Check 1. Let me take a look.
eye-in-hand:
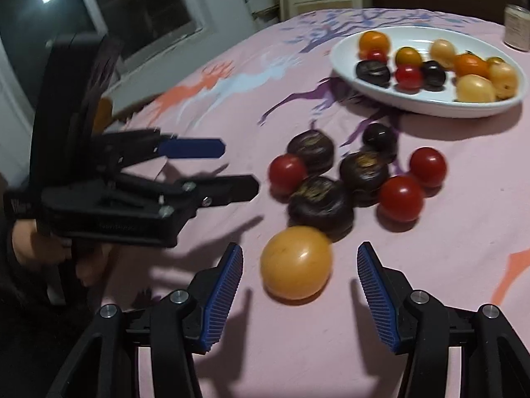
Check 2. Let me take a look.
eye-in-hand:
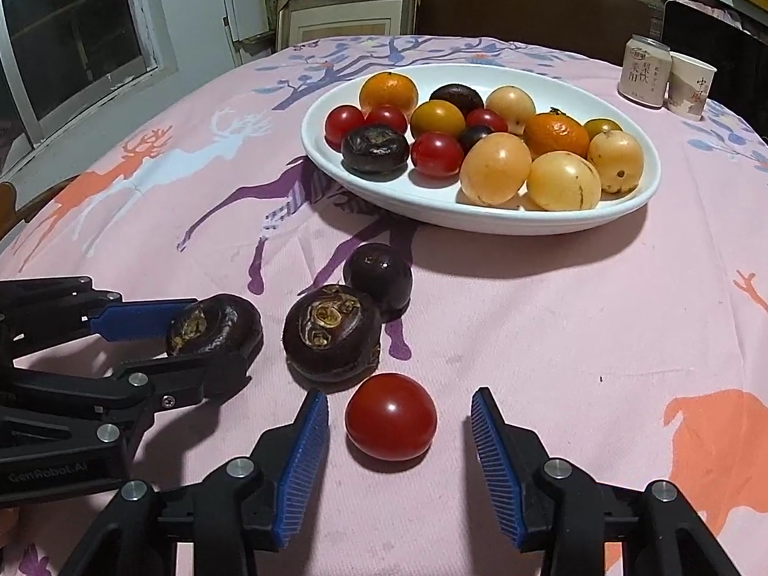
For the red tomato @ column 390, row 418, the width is 3.0 cm.
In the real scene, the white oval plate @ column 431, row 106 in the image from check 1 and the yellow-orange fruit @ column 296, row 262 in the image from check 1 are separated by 16.8 cm, point to point.
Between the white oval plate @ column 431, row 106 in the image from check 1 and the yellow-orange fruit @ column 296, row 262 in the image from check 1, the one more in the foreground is the yellow-orange fruit.
